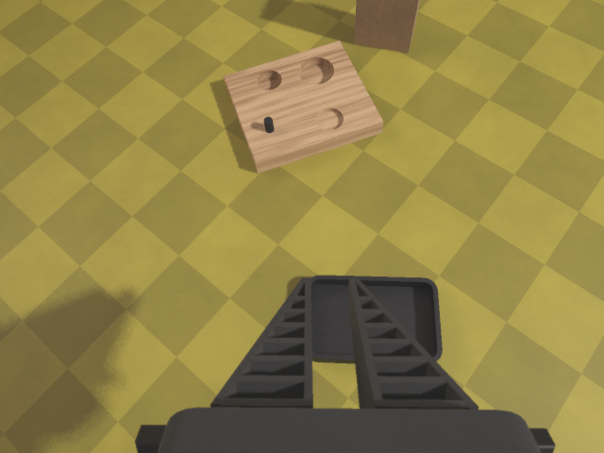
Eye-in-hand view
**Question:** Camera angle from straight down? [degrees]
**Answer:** ~26°

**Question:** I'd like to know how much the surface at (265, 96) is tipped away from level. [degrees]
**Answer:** ~0°

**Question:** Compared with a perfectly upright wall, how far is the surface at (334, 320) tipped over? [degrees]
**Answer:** ~90°

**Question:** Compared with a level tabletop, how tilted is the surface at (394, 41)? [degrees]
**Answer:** ~90°

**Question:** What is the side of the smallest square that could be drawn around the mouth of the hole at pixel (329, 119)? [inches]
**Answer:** ~1 inch

